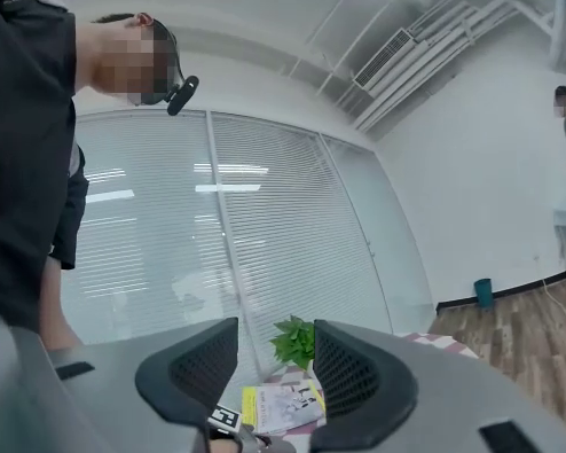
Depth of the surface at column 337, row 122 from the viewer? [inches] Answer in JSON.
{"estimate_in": 80}
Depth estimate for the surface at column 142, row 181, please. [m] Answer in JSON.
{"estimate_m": 0.75}
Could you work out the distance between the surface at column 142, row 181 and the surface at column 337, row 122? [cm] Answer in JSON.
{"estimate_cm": 222}
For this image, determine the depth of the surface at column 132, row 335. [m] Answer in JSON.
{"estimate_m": 0.50}
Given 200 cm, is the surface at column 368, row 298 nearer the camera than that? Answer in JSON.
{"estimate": true}
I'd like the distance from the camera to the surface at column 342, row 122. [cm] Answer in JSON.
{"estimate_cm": 211}
